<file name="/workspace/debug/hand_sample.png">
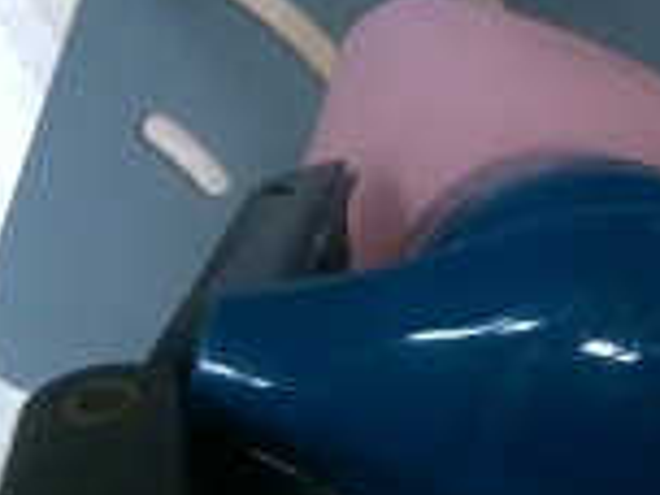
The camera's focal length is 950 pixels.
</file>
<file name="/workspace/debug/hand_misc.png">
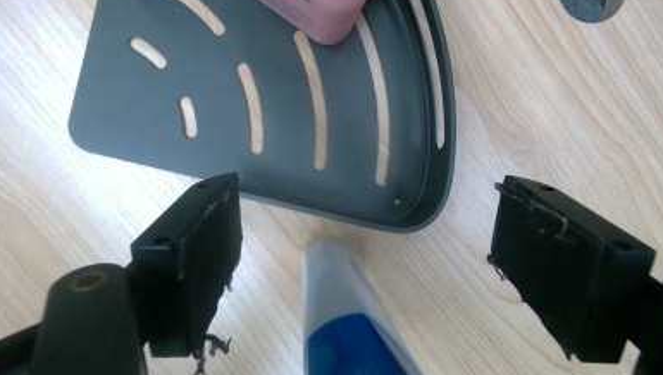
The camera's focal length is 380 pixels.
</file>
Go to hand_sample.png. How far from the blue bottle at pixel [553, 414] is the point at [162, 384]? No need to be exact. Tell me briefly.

3 cm

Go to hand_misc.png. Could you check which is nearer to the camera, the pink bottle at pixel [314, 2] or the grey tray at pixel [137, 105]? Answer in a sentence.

The pink bottle is closer to the camera.

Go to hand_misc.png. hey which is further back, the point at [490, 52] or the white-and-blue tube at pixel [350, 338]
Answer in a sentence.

It's the point at [490, 52].

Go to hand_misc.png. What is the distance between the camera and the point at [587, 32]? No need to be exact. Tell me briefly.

Around 25 cm.

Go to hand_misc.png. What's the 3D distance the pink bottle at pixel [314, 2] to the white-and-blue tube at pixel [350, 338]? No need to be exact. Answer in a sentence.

The distance is about 14 cm.

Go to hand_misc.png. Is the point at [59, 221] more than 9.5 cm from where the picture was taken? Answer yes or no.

Yes

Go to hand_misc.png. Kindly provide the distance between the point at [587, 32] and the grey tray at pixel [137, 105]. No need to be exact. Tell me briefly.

Around 30 cm.

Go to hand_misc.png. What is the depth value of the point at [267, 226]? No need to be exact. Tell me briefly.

Somewhere near 24 cm.

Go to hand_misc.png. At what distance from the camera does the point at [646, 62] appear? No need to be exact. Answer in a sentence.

The point at [646, 62] sits about 25 cm away.

